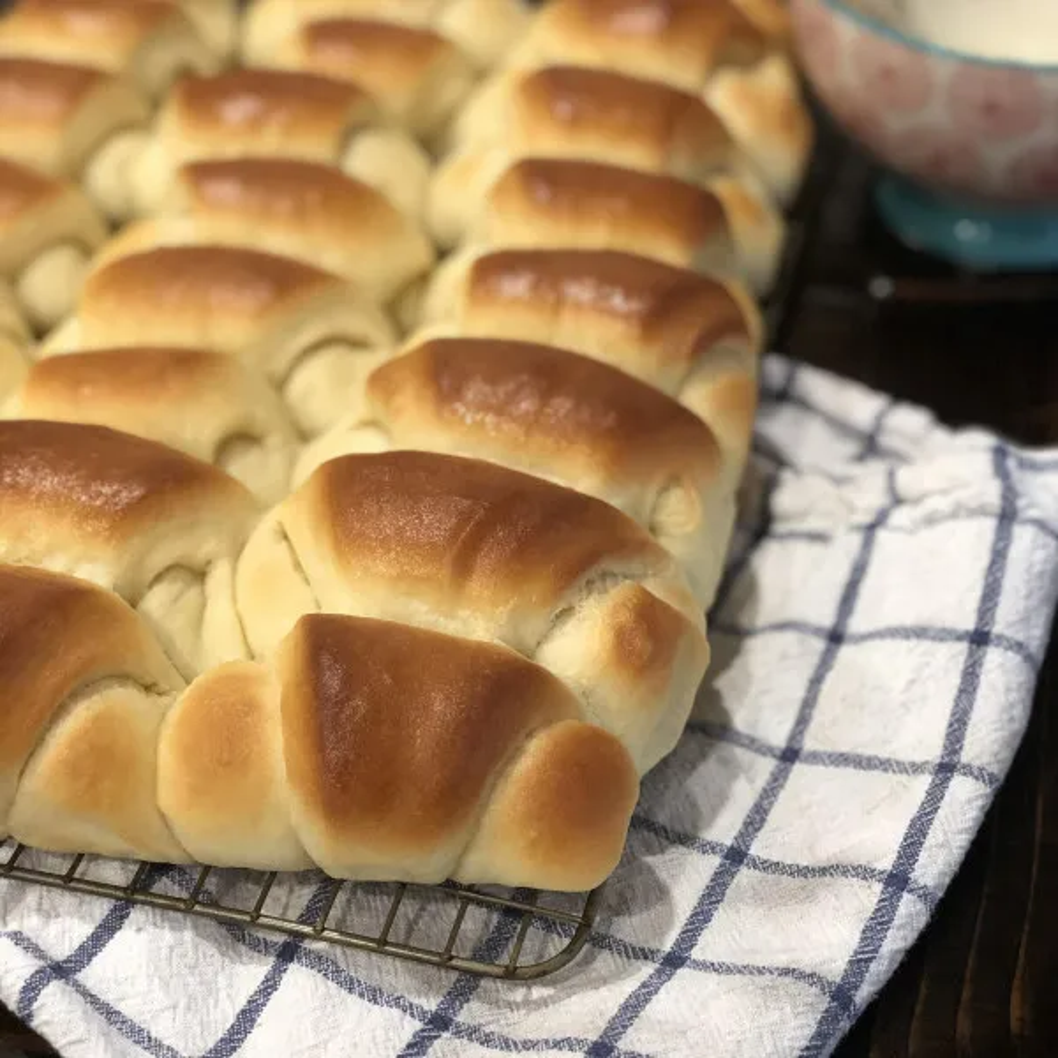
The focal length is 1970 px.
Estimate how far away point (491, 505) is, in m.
0.393
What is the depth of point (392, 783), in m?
0.366
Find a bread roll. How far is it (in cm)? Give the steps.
Position in the image: (487, 579)
Opposite edges: (272, 512), (706, 649)
Apparent span = sqrt((706 - 272)**2 + (649 - 512)**2) = 455 px
Physical span ~ 9.1 cm
Distance = focal length * physical span / apparent span = 1970 * 9.1 / 455 = 39.4 cm
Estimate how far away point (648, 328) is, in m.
0.445
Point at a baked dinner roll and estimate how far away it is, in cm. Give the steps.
Position in the image: (381, 769)
Opposite edges: (163, 741), (635, 787)
Apparent span = sqrt((635 - 163)**2 + (787 - 741)**2) = 474 px
Physical span ~ 8.9 cm
Distance = focal length * physical span / apparent span = 1970 * 8.9 / 474 = 37.0 cm
